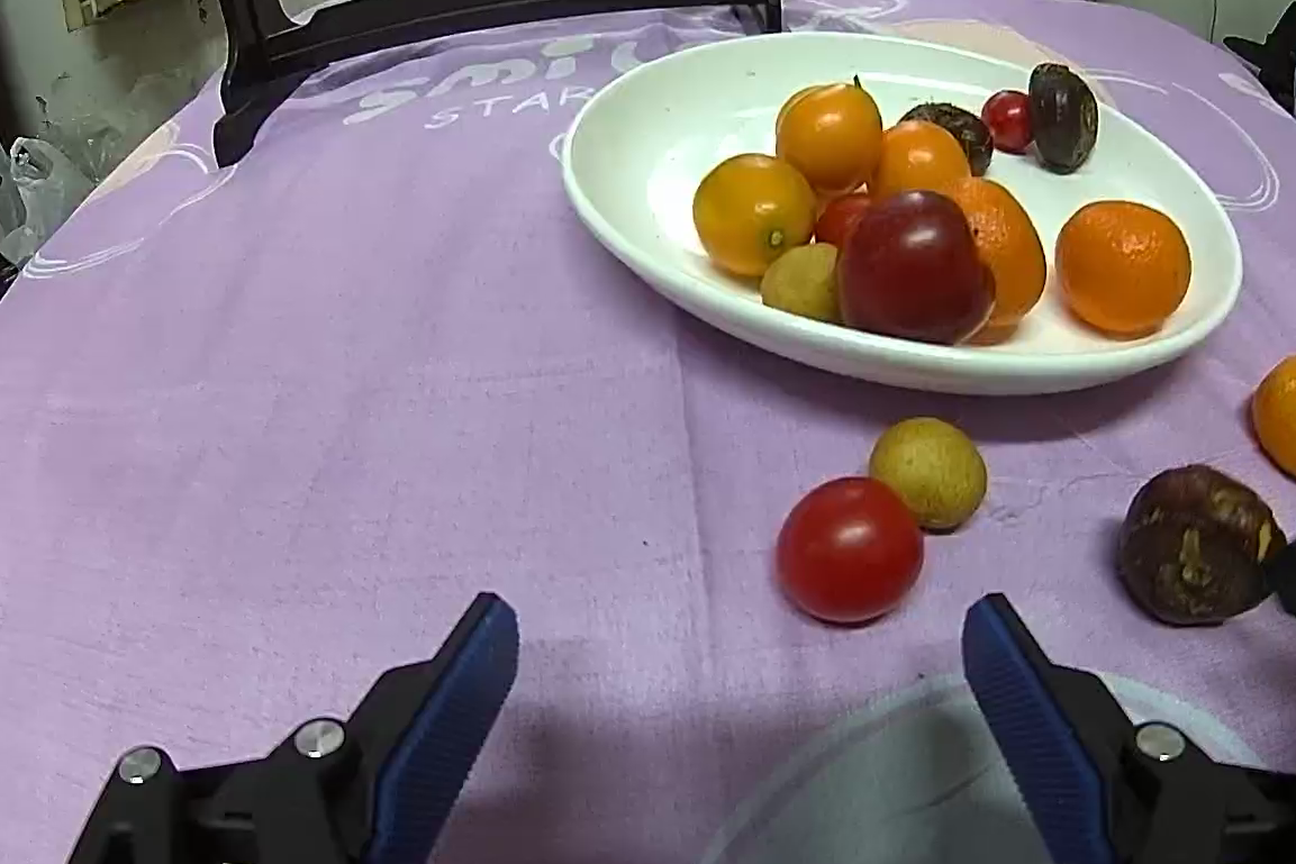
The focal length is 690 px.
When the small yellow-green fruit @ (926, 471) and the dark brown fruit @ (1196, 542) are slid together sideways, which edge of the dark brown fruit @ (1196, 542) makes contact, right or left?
left
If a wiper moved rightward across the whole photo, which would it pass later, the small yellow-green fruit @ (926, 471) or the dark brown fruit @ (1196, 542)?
the dark brown fruit
